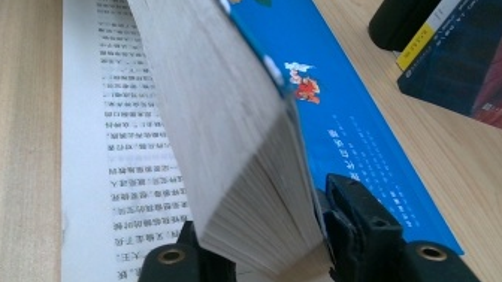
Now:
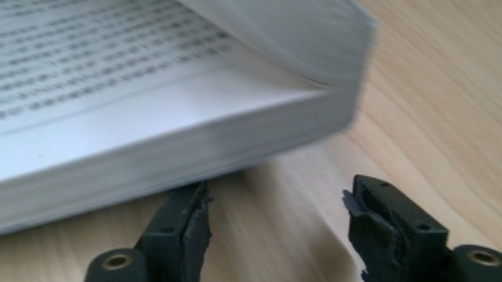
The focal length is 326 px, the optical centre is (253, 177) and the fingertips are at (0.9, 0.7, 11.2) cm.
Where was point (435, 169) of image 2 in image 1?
out of view
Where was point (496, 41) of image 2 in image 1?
out of view
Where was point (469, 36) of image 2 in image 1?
[483, 228]
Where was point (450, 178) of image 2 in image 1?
out of view
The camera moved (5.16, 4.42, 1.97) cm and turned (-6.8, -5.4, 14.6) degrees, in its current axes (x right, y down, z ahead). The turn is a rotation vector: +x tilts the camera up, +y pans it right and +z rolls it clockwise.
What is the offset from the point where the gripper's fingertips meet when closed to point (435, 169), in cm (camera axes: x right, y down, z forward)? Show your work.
Same point in image 1: out of view, so can't triangulate
Estimated depth ≈ 13.0 cm
Right of the camera = (x - centre x) · depth / focal length = (435 - 253) · 13.0 / 326 = 7.3 cm
Down from the camera = (y - centre y) · depth / focal length = (169 - 177) · 13.0 / 326 = -0.3 cm
From the fingertips = (right, down, depth) - fingertips = (7.3, -0.3, 13.0) - (0.9, 0.7, 11.2) = (6.4, -1.0, 1.8) cm
Would the fingertips close on that exact spot? no
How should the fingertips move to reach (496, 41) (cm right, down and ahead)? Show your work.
Same point in image 1: out of view, so can't triangulate
Estimated depth ≈ 17.0 cm
Right of the camera ≈ 12.8 cm
Down from the camera ≈ -7.2 cm
From the fingertips = (right, down, depth) - fingertips = (12.8, -7.2, 17.0) - (0.9, 0.7, 11.2) = (11.9, -7.9, 5.8) cm
Would the fingertips close on that exact spot? no
